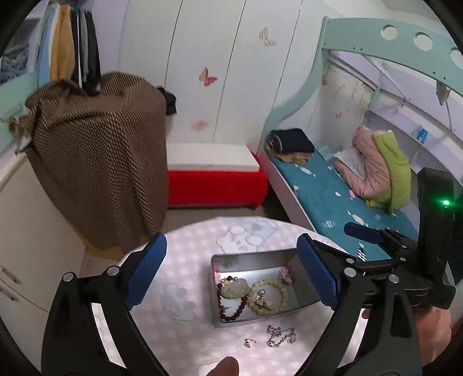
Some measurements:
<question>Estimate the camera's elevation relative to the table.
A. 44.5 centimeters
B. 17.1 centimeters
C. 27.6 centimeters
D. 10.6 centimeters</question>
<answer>C</answer>
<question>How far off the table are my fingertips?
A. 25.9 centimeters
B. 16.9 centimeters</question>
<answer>B</answer>
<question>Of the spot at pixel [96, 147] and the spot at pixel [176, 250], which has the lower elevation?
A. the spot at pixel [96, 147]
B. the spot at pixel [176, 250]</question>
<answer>B</answer>
